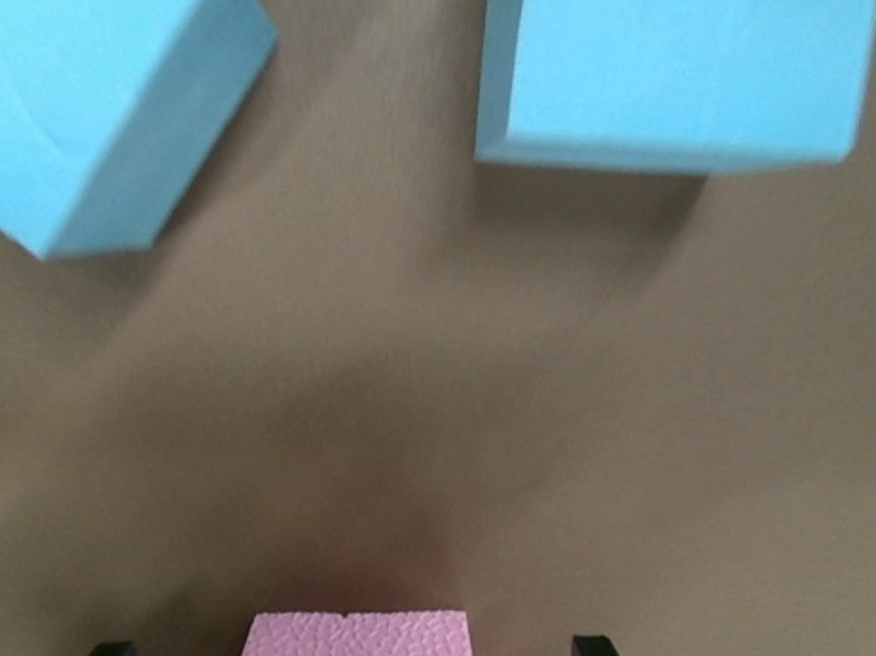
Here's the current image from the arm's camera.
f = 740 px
Suppose a caption reads 'the small matte light blue cube at (x=651, y=48) appears on the right side of the light blue block at (x=55, y=72)'. Is the caption in error?
No.

If you removed whichever of the light blue block at (x=55, y=72) or the small matte light blue cube at (x=651, y=48) is further left in the image, which would remain?
The small matte light blue cube.

